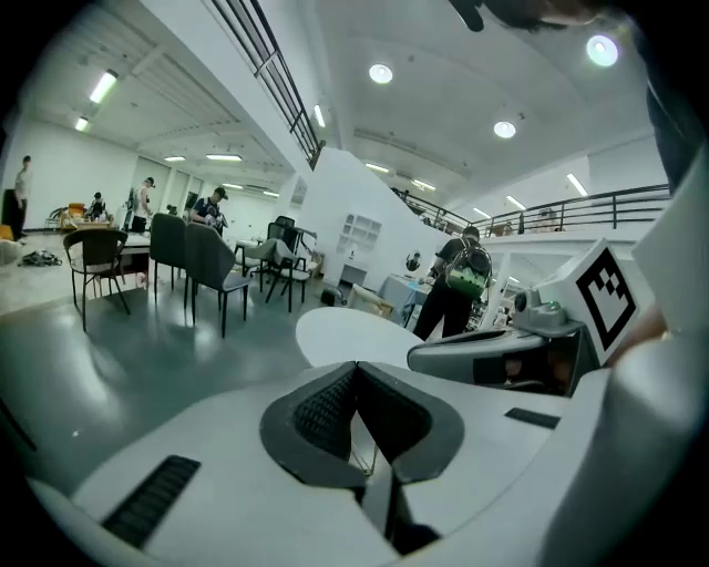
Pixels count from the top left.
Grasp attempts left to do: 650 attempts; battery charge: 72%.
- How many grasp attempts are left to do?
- 650 attempts
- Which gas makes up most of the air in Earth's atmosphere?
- Nitrogen
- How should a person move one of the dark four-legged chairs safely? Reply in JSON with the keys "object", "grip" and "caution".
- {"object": "chair", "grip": "hold the backrest and seat with both hands", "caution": "lift it rather than dragging it, and watch for people nearby"}
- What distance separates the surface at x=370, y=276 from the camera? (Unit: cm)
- Relative to the camera, the surface at x=370, y=276 sits at a depth of 464 cm.
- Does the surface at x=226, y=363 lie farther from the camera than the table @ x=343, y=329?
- yes
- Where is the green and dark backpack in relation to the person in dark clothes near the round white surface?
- The backpack is on the person's back.
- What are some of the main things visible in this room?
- There are dark chairs, tables, several people, a white shelf unit, ceiling lights, black railings and a black-and-white square marker.
